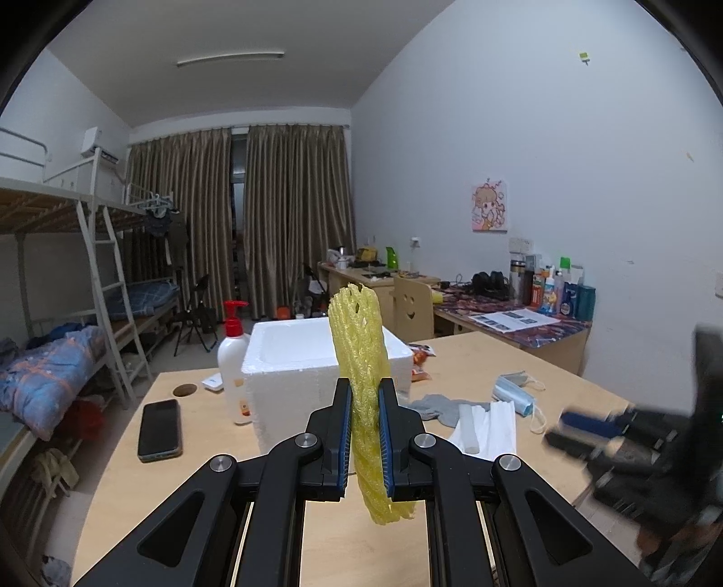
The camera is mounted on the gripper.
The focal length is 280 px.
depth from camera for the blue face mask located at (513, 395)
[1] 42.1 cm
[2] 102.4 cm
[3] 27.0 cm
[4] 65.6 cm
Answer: 1
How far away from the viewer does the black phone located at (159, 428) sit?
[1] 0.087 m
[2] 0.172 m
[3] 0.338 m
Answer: 3
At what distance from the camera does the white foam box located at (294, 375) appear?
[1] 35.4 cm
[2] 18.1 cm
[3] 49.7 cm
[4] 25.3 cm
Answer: 4
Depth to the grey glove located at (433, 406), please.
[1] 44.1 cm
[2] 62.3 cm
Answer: 1
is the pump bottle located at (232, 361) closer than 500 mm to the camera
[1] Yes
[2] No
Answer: 1
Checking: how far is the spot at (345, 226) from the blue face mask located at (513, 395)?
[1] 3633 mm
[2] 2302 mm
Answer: 1
